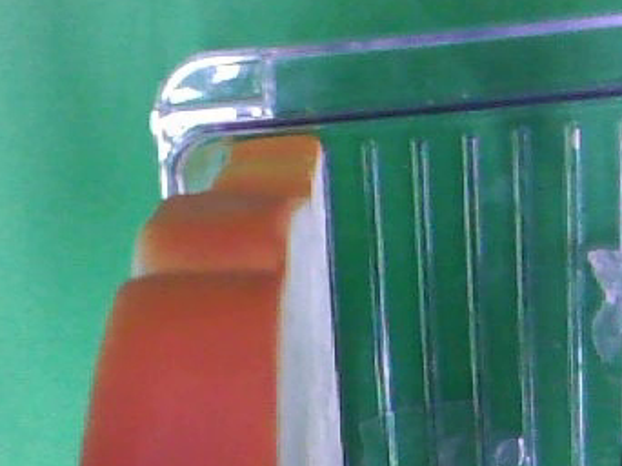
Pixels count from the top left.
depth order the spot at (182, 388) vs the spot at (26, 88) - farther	The spot at (26, 88).
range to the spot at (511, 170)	206 millimetres.
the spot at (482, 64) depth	203 millimetres.
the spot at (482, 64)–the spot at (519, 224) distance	37 millimetres.
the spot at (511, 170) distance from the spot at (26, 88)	112 millimetres.
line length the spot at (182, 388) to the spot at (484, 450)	149 millimetres.
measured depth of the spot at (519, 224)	208 millimetres.
